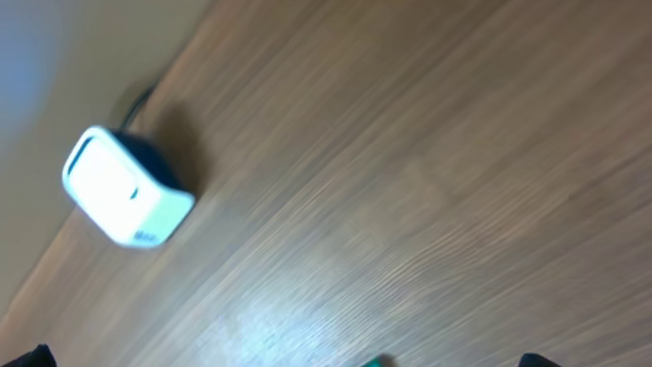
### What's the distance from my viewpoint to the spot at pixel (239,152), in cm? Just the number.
49.4

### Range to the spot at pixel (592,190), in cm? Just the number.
33.8

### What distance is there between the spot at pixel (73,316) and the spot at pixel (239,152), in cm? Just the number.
36.7

